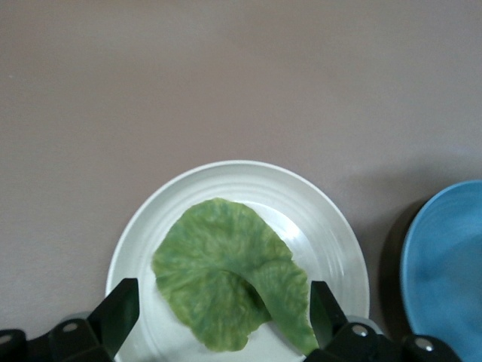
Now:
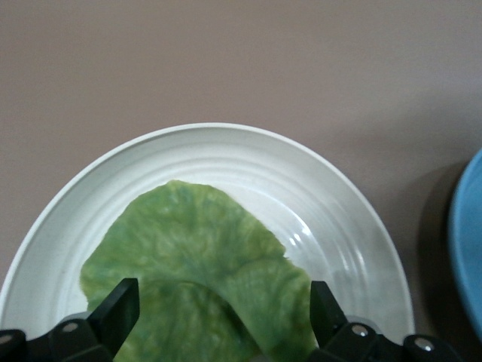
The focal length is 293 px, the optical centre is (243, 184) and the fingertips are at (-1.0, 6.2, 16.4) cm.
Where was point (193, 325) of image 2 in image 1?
[229, 299]
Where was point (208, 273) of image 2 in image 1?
[241, 266]
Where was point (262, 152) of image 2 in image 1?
[282, 183]
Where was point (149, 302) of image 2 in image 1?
[199, 281]
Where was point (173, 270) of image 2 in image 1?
[216, 261]
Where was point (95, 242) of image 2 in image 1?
[161, 237]
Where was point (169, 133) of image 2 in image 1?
[219, 165]
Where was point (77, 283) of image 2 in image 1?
[150, 264]
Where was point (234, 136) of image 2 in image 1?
[264, 171]
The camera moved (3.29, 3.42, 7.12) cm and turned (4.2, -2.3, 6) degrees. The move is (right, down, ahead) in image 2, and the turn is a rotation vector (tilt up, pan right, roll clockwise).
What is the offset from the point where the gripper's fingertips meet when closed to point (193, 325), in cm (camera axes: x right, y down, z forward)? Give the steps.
In image 1: (229, 299)
Lens distortion: small
Without the rotation = (229, 299) rotated by (-4.2, 2.3, -6) degrees = (254, 325)
Disparity in x = 254 - 193 = 61 px
Pixels from centre = 254 - 243 = 11 px
Depth = (focal length · move right - pixels from centre · move ahead) / disparity = (293 · 3.29 - 11 · 7.12) / 61 = (963.97 - 78.32) / 61 = 885.65 / 61 = 14.5 cm
Right of the camera = (x - centre x) · depth / focal length = (193 - 243) · 14.5 / 293 = -2.5 cm
Down from the camera = (y - centre y) · depth / focal length = (325 - 184) · 14.5 / 293 = 7.0 cm
Offset = (right, down, depth) - fingertips = (-2.5, 7.0, 14.5) - (-1.0, 6.2, 16.4) = (-1.5, 0.8, -1.9) cm
Is that point where the fingertips would close? yes
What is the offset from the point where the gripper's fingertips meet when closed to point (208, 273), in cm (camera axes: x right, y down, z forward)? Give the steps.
In image 1: (241, 266)
Lens distortion: small
Without the rotation = (241, 266) rotated by (-4.2, 2.3, -6) degrees = (263, 289)
Disparity in x = 263 - 208 = 55 px
Pixels from centre = 263 - 243 = 20 px
Depth = (focal length · move right - pixels from centre · move ahead) / disparity = (293 · 3.29 - 20 · 7.12) / 55 = (963.97 - 142.4) / 55 = 821.57 / 55 = 14.9 cm
Right of the camera = (x - centre x) · depth / focal length = (208 - 243) · 14.9 / 293 = -1.8 cm
Down from the camera = (y - centre y) · depth / focal length = (273 - 184) · 14.9 / 293 = 4.5 cm
Offset = (right, down, depth) - fingertips = (-1.8, 4.5, 14.9) - (-1.0, 6.2, 16.4) = (-0.8, -1.7, -1.5) cm
Is that point where the fingertips would close? no
